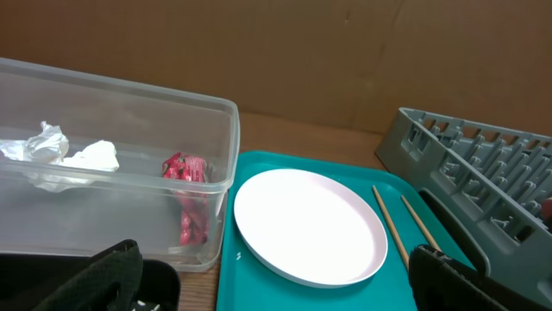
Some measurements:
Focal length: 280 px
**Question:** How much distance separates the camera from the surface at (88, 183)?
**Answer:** 20.1 cm

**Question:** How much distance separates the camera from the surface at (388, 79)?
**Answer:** 61.4 cm

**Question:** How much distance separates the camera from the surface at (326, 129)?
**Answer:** 63.8 cm

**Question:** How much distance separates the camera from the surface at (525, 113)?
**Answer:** 70.4 cm

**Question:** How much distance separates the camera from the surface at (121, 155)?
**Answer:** 37.5 cm

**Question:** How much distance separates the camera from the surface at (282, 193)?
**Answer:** 38.2 cm

